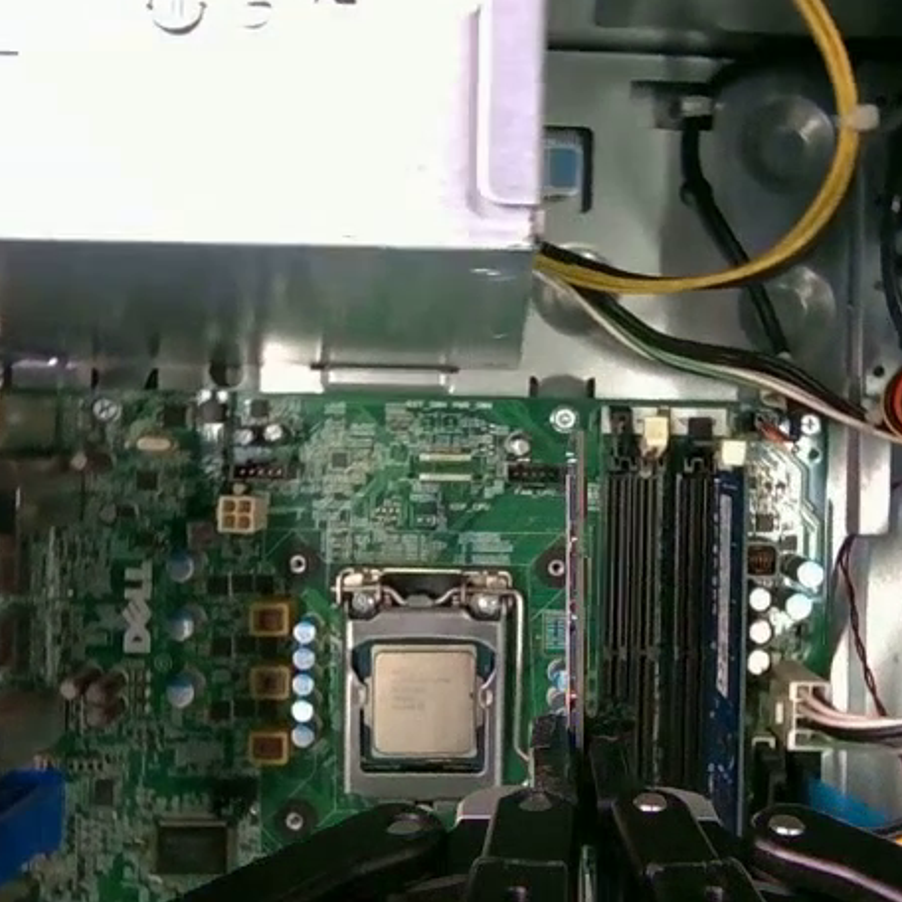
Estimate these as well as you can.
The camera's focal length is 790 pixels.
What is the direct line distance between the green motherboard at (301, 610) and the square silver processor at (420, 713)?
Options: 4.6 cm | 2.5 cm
4.6 cm
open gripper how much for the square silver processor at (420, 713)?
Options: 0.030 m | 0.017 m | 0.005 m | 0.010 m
0.030 m
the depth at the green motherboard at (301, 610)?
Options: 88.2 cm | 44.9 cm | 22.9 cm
22.9 cm
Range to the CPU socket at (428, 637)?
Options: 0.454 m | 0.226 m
0.226 m
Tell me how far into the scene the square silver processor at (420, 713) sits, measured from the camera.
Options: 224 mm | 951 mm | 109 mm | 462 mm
224 mm
